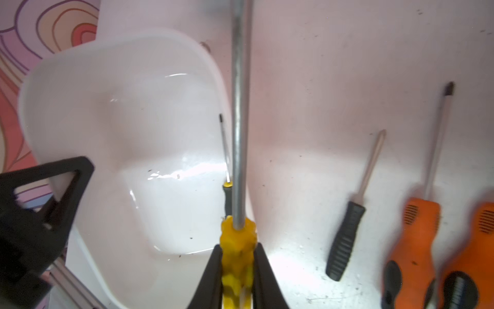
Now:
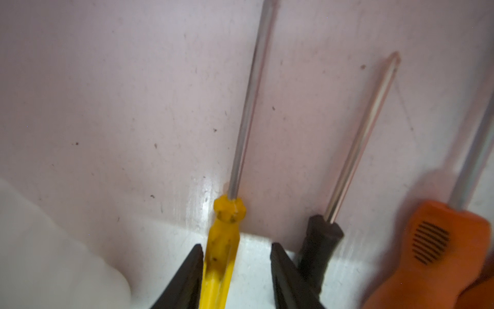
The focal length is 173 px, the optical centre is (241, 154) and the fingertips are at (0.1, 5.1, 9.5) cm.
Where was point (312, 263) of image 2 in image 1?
[348, 221]
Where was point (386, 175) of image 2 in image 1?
[389, 183]
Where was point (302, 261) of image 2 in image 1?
[343, 223]
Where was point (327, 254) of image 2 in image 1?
[357, 219]
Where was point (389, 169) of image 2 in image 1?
[391, 180]
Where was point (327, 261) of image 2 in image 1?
[358, 224]
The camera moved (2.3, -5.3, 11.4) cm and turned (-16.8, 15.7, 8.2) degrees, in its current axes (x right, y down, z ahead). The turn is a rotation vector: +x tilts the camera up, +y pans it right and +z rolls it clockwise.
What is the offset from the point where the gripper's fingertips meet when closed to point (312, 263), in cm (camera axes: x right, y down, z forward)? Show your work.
Same point in image 1: (348, 221)
Lens distortion: small
With the camera's turn undone = (348, 221) rotated by (16.8, -15.7, -8.2) degrees = (291, 153)
Parallax in y = 153 - 263 = -110 px
Pixels from centre = 153 - 154 = -1 px
Depth = (focal length × move down - pixels from centre × move ahead) / parallax = (173 × (-5.3) - (-1) × 11.4) / (-110) = (-916.9 - (-11.4)) / (-110) = -905.5 / (-110) = 8.2 cm
Right of the camera ≈ 3.4 cm
Down from the camera ≈ 4.8 cm
Offset = (right, down, depth) - fingertips = (3.4, 4.8, 8.2) - (0.1, 5.1, 9.5) = (3.3, -0.3, -1.3) cm
If I closed now, would that point be between the fingertips? maybe
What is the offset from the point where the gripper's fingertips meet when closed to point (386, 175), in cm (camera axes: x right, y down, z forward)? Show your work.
Same point in image 1: (389, 183)
Lens distortion: small
With the camera's turn undone = (389, 183) rotated by (16.8, -15.7, -8.2) degrees = (321, 116)
Parallax in x = 321 - 386 = -65 px
Pixels from centre = 321 - 241 = 80 px
Depth = (focal length × move right - pixels from centre × move ahead) / parallax = (173 × 2.3 - 80 × 11.4) / (-65) = (397.9 - 912) / (-65) = -514.1 / (-65) = 7.9 cm
Right of the camera = (x - centre x) × depth / focal length = (386 - 241) × 7.9 / 173 = 6.6 cm
Down from the camera = (y - centre y) × depth / focal length = (175 - 154) × 7.9 / 173 = 1.0 cm
Offset = (right, down, depth) - fingertips = (6.6, 1.0, 7.9) - (0.1, 5.1, 9.5) = (6.5, -4.1, -1.6) cm
If I closed now, would that point be between the fingertips? no
